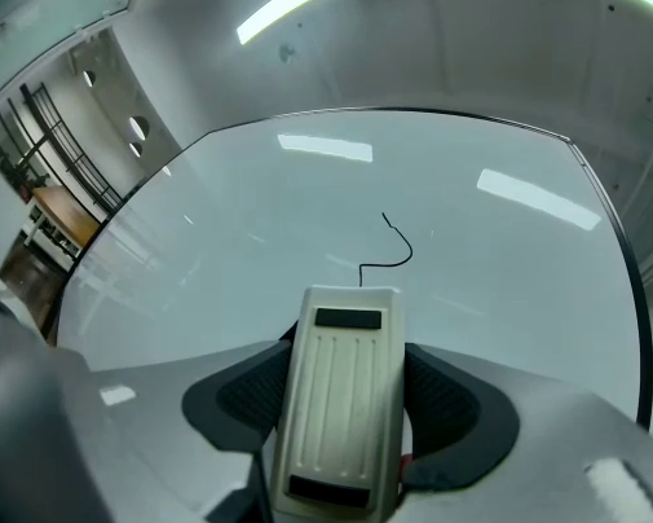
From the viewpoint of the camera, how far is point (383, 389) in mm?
70

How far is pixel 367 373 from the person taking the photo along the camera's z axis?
0.244 ft

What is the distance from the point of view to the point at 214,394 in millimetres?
53

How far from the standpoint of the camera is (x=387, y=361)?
0.244ft

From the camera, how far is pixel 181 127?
1991 millimetres

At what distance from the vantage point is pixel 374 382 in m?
0.07

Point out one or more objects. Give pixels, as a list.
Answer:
- cream ribbed eraser (338,407)
